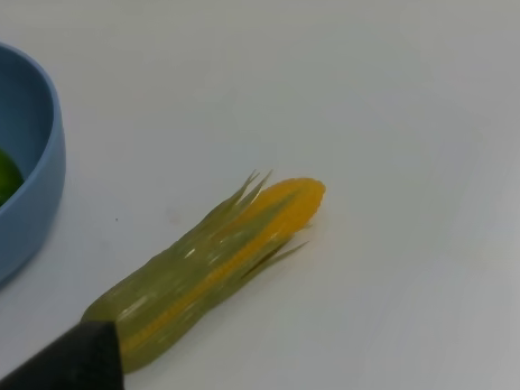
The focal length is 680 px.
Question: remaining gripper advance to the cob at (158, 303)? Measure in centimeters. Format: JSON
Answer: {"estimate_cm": 24.9}

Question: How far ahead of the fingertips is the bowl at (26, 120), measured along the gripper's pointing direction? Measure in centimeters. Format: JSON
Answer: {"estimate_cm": 36.5}

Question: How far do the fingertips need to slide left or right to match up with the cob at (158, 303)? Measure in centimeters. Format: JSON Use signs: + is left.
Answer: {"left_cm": 10.7}

